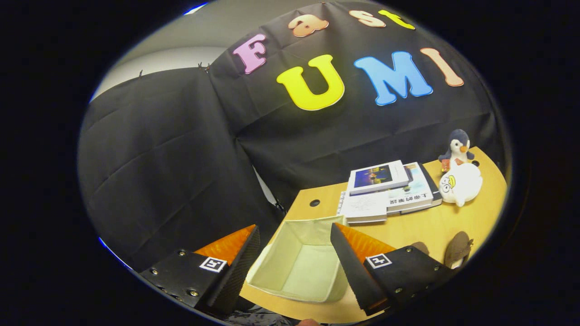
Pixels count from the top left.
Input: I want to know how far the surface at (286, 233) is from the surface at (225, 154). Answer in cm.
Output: I'd say 72.5 cm.
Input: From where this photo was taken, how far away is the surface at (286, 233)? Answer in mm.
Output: Looks like 407 mm.
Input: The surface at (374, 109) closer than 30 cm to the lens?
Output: no
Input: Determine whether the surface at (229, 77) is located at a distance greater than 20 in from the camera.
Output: yes
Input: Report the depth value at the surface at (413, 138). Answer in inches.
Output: About 22.6 in from the camera.
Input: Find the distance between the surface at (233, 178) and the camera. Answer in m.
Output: Maybe 0.915 m.
